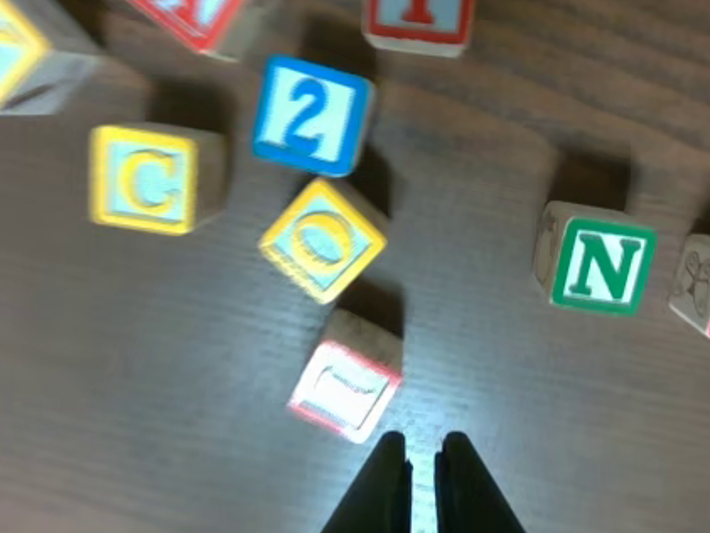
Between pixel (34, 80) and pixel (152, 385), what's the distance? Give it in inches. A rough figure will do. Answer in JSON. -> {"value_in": 5}
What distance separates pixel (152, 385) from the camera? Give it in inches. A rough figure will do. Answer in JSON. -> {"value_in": 9}
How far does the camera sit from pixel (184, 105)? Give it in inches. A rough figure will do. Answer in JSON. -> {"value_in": 8}
